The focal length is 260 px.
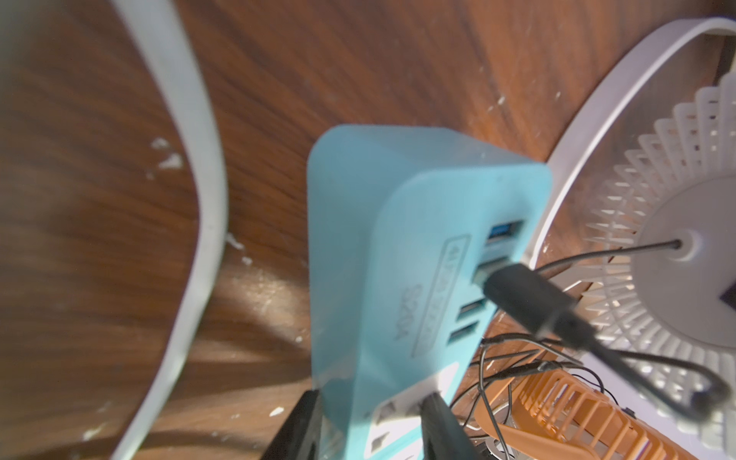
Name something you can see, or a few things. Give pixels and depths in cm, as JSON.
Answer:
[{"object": "black plug", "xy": [526, 294], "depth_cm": 6.3}, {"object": "small white fan", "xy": [657, 239], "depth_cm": 14.0}]

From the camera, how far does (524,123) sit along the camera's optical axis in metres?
0.102

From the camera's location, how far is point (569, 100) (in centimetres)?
11.1

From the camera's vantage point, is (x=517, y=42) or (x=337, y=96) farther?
(x=517, y=42)

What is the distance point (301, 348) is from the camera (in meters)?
0.093

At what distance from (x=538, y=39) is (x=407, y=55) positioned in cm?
5.4

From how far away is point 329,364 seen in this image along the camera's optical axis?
7.5 cm

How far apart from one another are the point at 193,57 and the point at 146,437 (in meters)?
0.098

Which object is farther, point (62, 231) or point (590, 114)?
point (590, 114)

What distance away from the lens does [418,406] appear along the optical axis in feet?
0.279

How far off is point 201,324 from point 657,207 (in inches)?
8.43

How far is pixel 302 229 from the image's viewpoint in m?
0.073

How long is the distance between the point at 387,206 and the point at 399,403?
6.3 cm

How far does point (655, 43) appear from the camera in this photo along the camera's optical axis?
0.363 feet

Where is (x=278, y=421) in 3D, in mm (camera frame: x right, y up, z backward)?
(-38, -75, -106)

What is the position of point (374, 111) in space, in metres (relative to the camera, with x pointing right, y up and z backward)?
(0.002, 0.028, -0.067)

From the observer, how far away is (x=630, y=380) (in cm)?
5.9
